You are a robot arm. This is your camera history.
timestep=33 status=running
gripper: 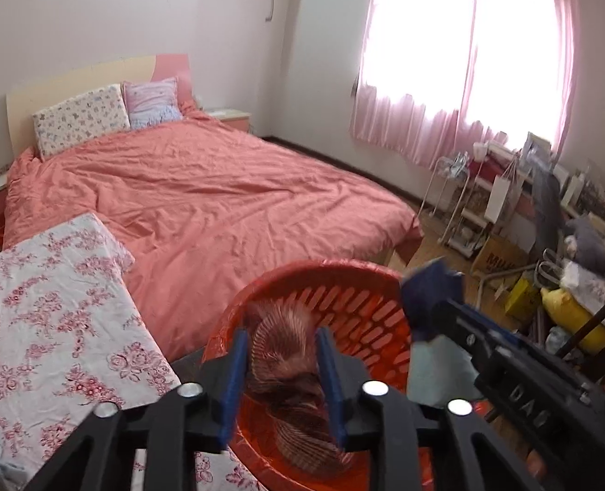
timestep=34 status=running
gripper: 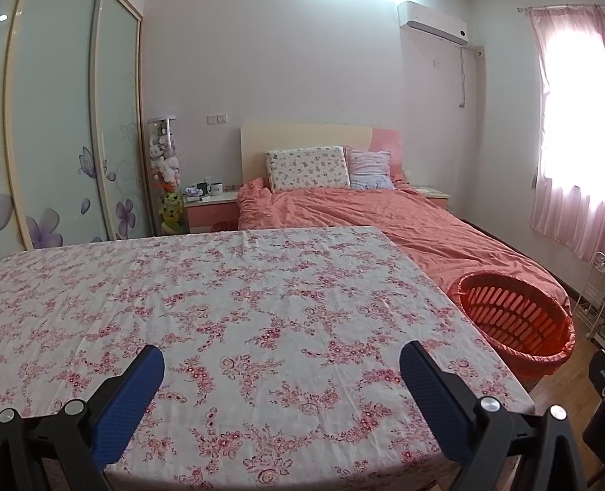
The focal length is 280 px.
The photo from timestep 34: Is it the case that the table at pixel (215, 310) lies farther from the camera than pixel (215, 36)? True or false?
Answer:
false
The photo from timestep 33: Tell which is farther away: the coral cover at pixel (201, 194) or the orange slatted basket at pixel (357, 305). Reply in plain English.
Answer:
The more distant is the coral cover.
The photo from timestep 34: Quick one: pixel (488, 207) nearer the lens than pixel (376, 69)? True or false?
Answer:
false
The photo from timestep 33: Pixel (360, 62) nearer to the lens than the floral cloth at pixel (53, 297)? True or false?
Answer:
false
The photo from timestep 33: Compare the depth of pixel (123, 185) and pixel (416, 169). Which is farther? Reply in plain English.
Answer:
Pixel (416, 169) is the farther one.
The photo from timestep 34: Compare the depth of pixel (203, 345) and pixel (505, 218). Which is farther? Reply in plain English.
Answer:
Pixel (505, 218) is more distant.
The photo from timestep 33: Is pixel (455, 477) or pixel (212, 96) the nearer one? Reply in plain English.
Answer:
That would be pixel (455, 477).
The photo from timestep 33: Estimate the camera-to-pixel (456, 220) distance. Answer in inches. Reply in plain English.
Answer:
73.1 inches.
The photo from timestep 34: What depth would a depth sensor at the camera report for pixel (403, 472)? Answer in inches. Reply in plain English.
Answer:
7.2 inches from the camera.
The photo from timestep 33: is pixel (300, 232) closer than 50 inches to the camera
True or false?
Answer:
true
